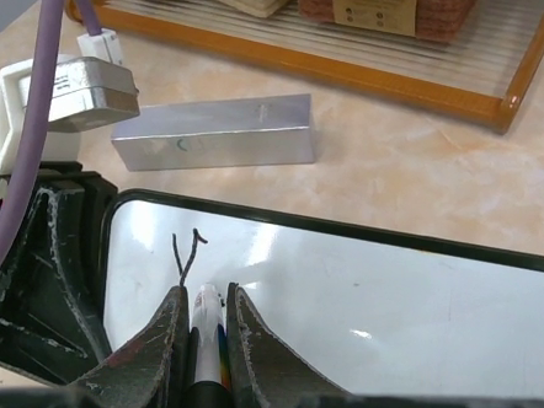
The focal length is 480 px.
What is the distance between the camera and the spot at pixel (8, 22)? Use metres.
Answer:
0.648 metres
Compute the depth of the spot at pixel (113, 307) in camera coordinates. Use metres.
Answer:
0.234 metres
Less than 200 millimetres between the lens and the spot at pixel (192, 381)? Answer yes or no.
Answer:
yes
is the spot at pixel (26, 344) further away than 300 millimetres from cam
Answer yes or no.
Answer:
no
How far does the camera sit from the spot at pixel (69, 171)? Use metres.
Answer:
0.247 metres
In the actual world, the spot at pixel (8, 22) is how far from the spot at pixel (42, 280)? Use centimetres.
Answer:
57.2 centimetres
